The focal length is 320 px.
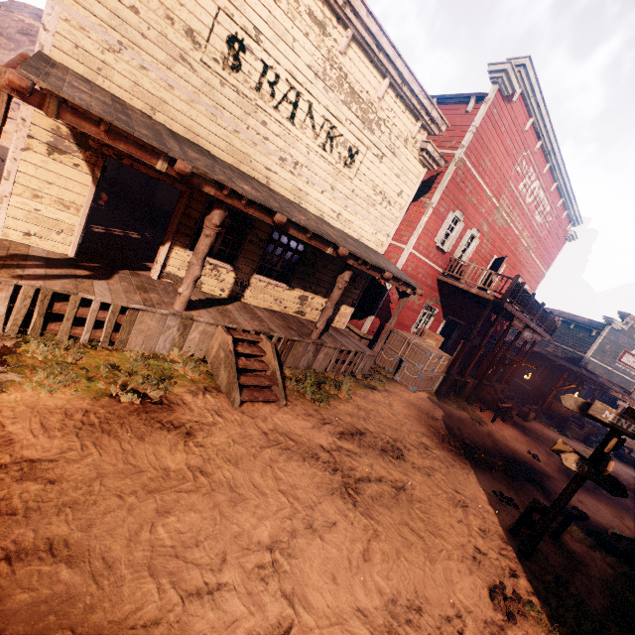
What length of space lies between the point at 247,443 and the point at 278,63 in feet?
26.7

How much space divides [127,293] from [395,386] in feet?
31.8

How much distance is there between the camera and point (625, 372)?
79.4ft

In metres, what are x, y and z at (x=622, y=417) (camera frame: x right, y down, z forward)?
(5.21, 1.70, 5.42)

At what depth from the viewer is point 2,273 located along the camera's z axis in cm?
480

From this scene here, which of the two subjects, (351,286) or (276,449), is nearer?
(276,449)

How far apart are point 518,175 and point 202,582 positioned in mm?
18803

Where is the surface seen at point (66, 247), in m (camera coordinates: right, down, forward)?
(-5.16, -1.44, 6.54)

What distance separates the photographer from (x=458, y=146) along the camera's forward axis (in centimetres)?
1231

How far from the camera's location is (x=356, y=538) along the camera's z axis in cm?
461

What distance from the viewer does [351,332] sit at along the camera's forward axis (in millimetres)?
14383

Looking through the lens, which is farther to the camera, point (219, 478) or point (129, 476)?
point (219, 478)

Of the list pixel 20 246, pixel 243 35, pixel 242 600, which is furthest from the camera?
pixel 243 35

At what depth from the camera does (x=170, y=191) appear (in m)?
14.2

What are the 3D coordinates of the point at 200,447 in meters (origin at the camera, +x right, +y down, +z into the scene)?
(-1.77, 1.98, 4.81)

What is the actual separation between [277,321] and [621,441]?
7719mm

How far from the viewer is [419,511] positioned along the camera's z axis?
5812 millimetres

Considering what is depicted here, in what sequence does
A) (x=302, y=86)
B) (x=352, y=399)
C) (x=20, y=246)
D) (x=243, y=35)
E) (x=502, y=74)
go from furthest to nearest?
(x=502, y=74)
(x=352, y=399)
(x=302, y=86)
(x=243, y=35)
(x=20, y=246)

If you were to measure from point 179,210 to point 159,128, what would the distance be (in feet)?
5.82

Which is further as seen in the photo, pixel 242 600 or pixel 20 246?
pixel 20 246

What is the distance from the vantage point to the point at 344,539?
4484 mm

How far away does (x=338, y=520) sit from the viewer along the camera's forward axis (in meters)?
4.75

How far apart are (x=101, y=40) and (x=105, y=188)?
8.49m
